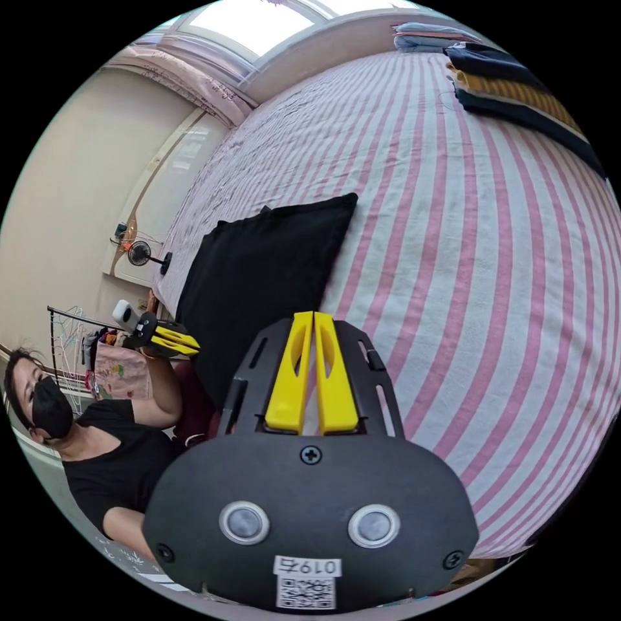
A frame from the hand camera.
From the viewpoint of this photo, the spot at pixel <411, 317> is 21.5cm away.
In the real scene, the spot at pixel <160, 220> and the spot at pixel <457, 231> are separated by 292.9cm, point to point.
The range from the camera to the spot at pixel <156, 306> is 163.8cm.
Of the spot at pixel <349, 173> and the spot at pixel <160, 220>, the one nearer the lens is the spot at pixel <349, 173>.
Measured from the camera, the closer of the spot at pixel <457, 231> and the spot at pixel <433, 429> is the spot at pixel <433, 429>.
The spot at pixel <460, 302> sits 17.8cm from the camera.
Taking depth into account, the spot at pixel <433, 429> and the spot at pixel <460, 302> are 15.7cm apart.
